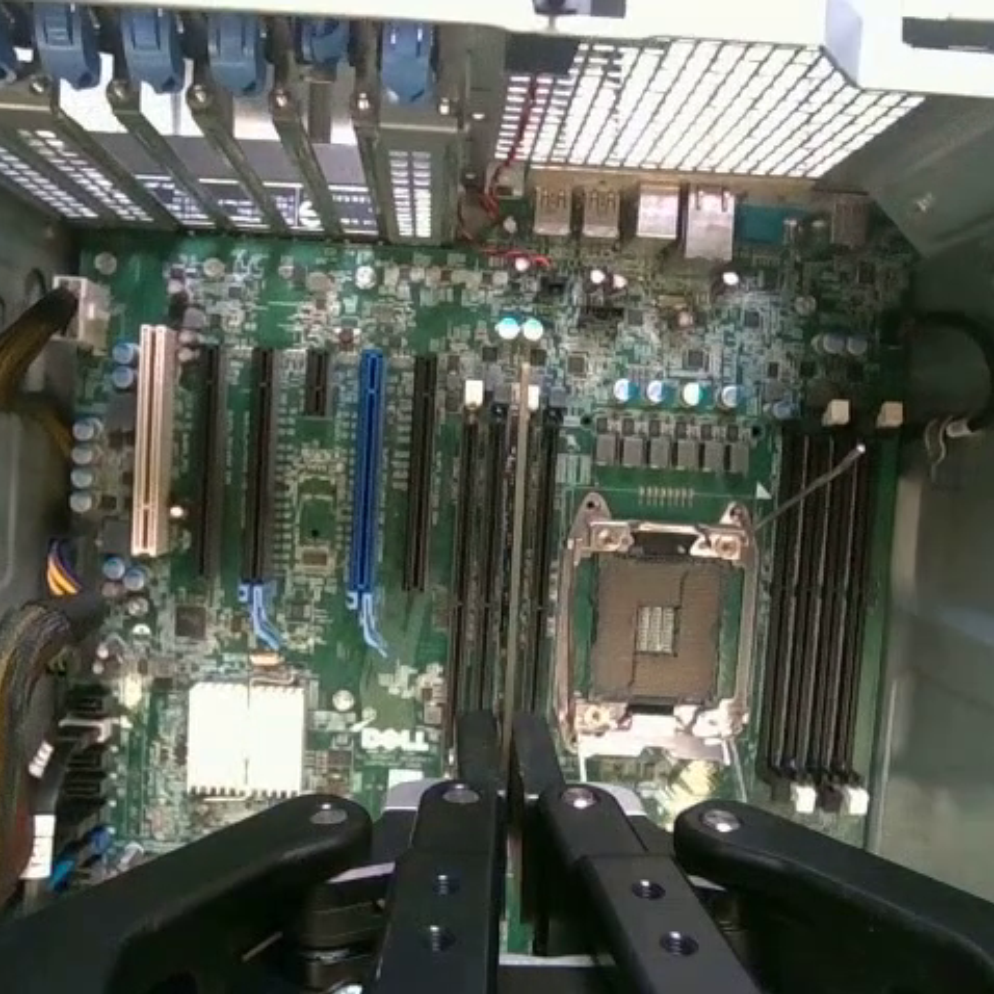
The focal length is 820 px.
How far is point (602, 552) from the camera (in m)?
0.314
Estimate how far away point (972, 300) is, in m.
0.278
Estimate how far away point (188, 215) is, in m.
0.292
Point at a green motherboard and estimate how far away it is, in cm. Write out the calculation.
Pixel: (402, 425)
Endpoints: (73, 532), (888, 523)
Apparent span = √((888 - 73)² + (532 - 523)²) = 815 px
Real span ≈ 31.7 cm
Distance = focal length · real span / apparent span = 820 · 31.7 / 815 = 31.9 cm
